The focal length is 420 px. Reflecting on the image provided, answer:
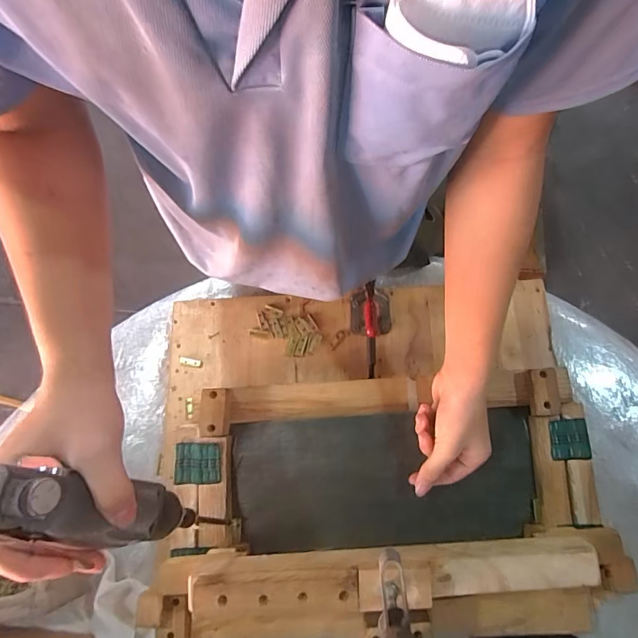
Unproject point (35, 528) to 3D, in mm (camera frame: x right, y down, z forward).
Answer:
(-175, 132, 286)

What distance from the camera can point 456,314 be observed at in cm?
42.8

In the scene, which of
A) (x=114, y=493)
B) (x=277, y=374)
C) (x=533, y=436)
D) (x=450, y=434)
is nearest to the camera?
(x=114, y=493)

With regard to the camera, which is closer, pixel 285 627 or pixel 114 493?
pixel 114 493

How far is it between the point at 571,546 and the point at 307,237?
15.81 inches

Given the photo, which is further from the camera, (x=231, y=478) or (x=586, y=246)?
(x=586, y=246)

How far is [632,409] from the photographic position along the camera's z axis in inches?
20.98

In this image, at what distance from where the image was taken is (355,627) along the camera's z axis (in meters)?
0.44

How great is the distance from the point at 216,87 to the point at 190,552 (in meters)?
0.49

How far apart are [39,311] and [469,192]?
0.37m

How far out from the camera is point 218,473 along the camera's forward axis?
0.52 m

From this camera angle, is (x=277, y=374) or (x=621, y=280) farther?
(x=621, y=280)

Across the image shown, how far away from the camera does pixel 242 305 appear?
24.94 inches

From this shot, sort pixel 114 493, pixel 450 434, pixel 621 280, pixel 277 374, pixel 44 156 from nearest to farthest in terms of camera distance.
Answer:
pixel 114 493
pixel 44 156
pixel 450 434
pixel 277 374
pixel 621 280

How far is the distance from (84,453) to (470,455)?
0.35 meters

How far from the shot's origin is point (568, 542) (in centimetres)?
39.5

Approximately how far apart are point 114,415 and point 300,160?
237mm

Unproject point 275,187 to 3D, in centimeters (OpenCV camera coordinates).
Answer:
(-3.0, -9.5, 31.5)

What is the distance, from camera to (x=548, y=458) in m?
0.47

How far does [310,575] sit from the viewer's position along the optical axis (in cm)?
40.6

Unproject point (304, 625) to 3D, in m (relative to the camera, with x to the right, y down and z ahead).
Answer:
(-0.013, 0.332, 0.454)

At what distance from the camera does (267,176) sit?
0.30 metres

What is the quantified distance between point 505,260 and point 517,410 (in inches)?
8.59
